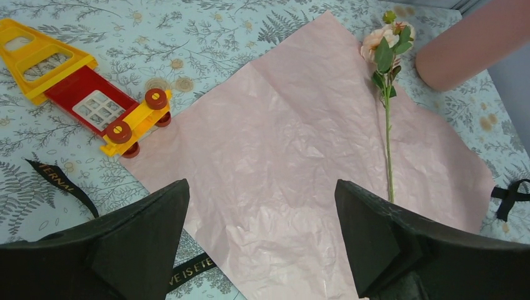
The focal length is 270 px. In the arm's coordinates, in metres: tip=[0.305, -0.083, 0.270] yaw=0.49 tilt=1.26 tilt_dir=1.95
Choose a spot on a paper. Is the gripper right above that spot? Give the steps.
Paper: at (280, 134)
Where the gripper would land: (207, 227)
Offset right in the picture: about 0.112 m
Offset up in the picture: about 0.158 m
Picture right, in the arm's axes = (cos(yaw), sin(yaw)) = (cos(0.49), sin(0.49)) = (0.882, 0.471)
Picture up, in the arm's axes = (-sin(yaw), cos(yaw)) = (-0.471, 0.882)
Move = offset right * picture right + offset up * picture up = 0.112 * (0.882, 0.471) + 0.158 * (-0.471, 0.882) = (0.024, 0.192) m
New position = tip + move = (0.305, -0.083) + (0.024, 0.192) = (0.329, 0.109) m
Distance to move = sqrt(0.024^2 + 0.192^2) = 0.193 m
Lined up (within 0.02 m)? 0.193 >= 0.02, so no
